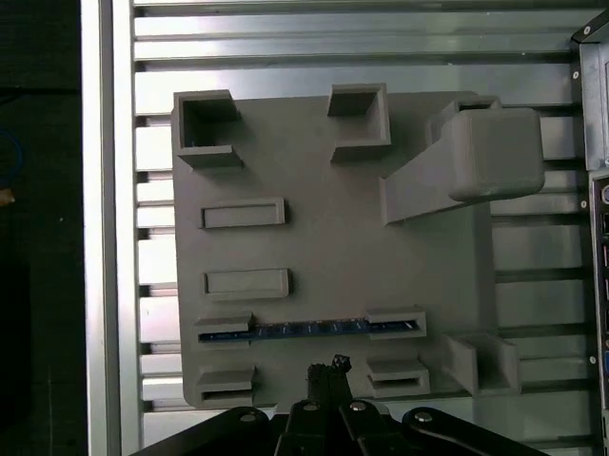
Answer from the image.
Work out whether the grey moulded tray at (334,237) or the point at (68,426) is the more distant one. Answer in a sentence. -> In this photo, of the grey moulded tray at (334,237) and the point at (68,426), the more distant one is the point at (68,426).
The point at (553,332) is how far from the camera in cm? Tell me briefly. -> The depth of the point at (553,332) is 26.8 centimeters.
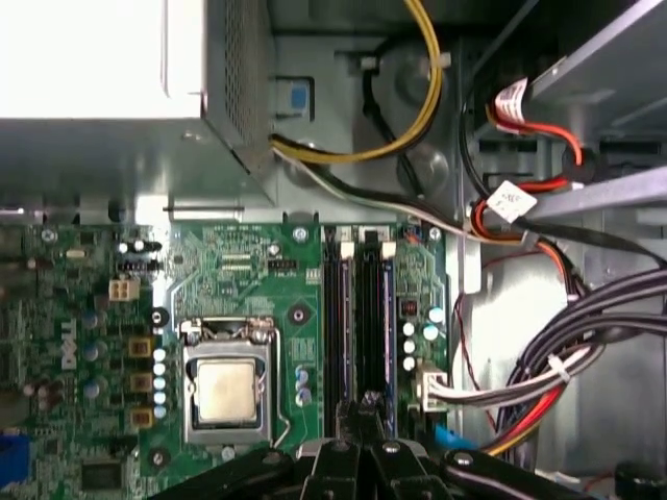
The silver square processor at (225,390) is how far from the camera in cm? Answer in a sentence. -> The depth of the silver square processor at (225,390) is 21.4 centimeters.
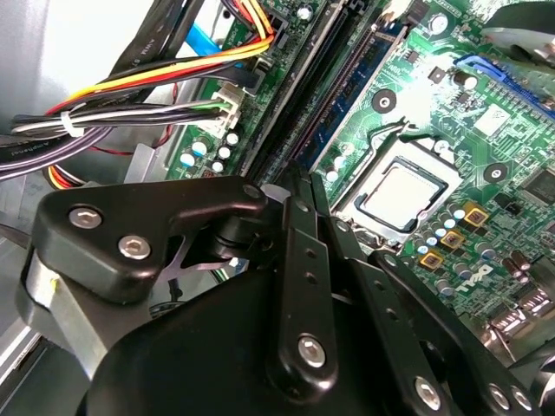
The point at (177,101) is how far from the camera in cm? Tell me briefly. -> The depth of the point at (177,101) is 17.4 centimeters.
